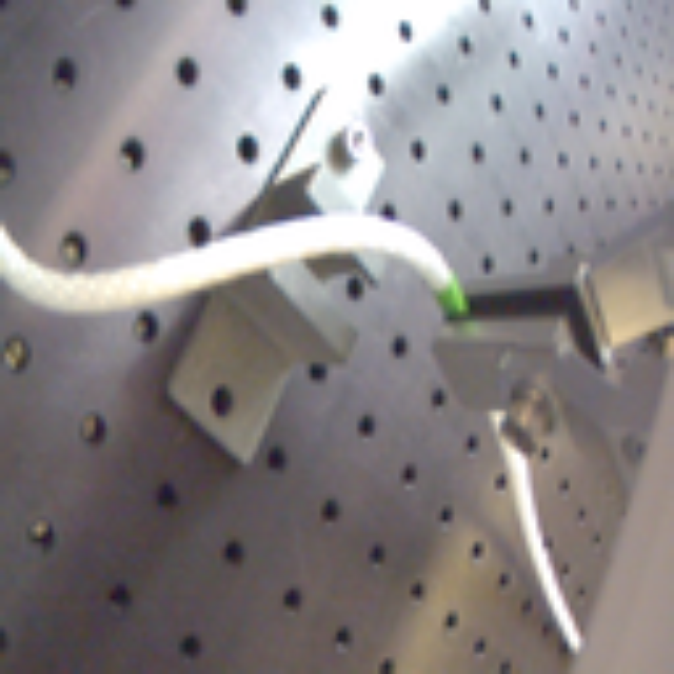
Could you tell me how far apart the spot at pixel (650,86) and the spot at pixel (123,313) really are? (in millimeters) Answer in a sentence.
Measured in 3D, the distance from the spot at pixel (650,86) to the spot at pixel (123,313) is 368 mm.

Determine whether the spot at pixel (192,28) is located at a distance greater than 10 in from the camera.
no

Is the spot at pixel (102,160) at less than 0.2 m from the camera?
yes

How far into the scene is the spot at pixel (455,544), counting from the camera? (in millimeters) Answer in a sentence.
Measured from the camera, the spot at pixel (455,544) is 211 mm away.

